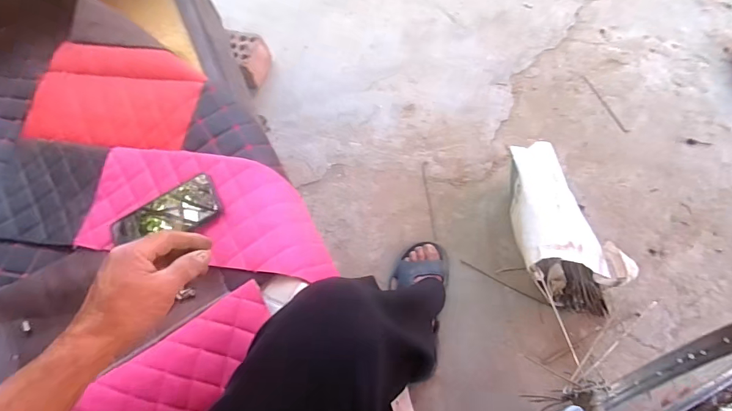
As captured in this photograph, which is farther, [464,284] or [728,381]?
[464,284]

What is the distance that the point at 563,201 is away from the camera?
727 millimetres

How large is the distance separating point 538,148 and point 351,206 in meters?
0.428

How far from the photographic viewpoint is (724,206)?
32.90 inches

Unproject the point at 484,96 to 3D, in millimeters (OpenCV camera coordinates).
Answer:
(310, -281, 1032)

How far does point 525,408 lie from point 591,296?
0.254 meters

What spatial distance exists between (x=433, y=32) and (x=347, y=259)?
69.2cm

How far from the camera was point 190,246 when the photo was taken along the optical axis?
0.445 meters

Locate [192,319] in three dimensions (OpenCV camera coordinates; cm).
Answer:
(-22.0, 14.7, 53.7)

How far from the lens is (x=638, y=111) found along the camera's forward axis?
96.4 cm

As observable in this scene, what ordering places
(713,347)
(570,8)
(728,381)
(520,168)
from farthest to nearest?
(570,8) → (520,168) → (713,347) → (728,381)

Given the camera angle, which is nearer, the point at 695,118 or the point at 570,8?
the point at 695,118

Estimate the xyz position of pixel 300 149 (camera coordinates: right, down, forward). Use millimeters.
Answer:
(-157, -136, 1023)

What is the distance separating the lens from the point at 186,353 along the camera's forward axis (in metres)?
0.520

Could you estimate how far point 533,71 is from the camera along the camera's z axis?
3.470ft

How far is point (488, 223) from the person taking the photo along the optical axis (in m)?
0.906

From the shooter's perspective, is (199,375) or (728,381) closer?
(728,381)

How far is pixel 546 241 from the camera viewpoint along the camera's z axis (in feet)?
2.228

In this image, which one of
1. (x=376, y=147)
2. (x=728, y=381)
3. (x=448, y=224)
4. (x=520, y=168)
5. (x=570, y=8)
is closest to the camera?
(x=728, y=381)

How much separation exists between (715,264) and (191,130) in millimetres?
1042

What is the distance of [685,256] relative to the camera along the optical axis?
0.808 m

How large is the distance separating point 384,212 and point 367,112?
0.937ft

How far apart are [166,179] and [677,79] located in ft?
3.974
